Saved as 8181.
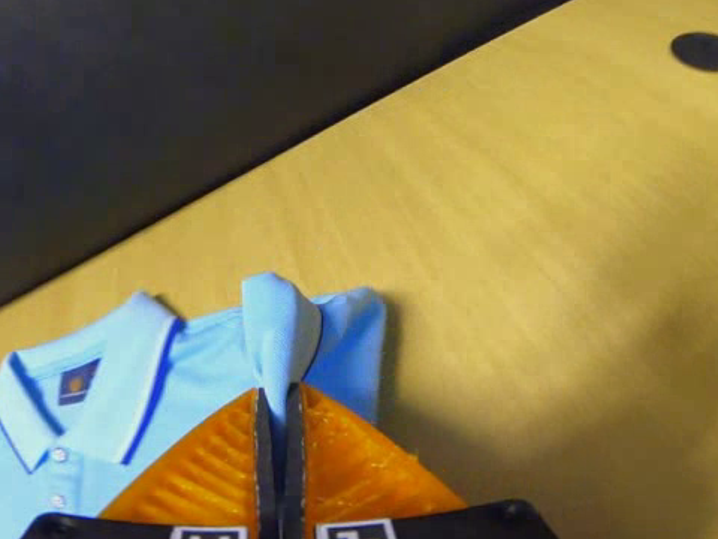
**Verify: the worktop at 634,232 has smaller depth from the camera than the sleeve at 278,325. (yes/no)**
No

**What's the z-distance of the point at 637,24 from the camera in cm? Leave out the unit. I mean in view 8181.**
27.8

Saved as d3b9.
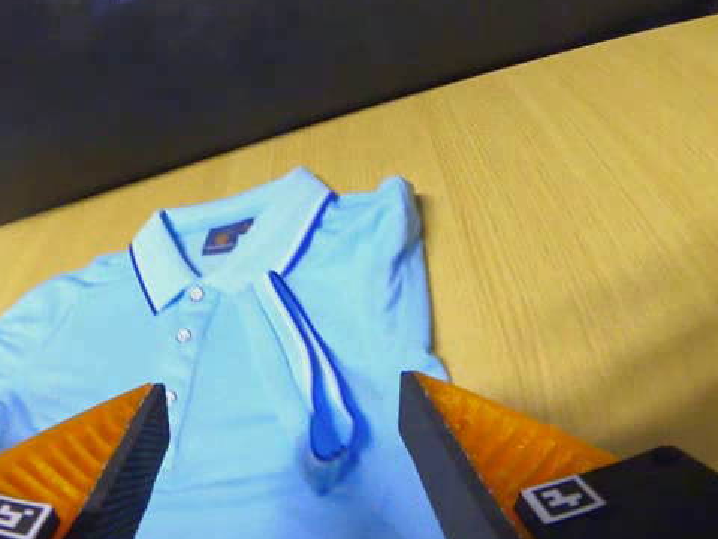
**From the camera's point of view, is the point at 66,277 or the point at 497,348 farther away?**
point at 66,277

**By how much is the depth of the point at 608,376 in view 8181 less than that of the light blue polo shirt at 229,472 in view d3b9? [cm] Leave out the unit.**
4.9

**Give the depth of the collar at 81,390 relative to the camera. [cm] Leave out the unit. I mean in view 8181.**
25.4

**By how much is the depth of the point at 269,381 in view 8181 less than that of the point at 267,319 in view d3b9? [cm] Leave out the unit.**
13.0

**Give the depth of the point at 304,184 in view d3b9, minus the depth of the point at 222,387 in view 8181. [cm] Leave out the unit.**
12.5

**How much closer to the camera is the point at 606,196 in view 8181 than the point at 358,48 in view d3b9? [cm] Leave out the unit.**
14.3

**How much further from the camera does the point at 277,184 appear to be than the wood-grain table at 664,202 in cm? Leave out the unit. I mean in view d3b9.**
11.3

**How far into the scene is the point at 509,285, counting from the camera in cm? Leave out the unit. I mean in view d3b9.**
25.2

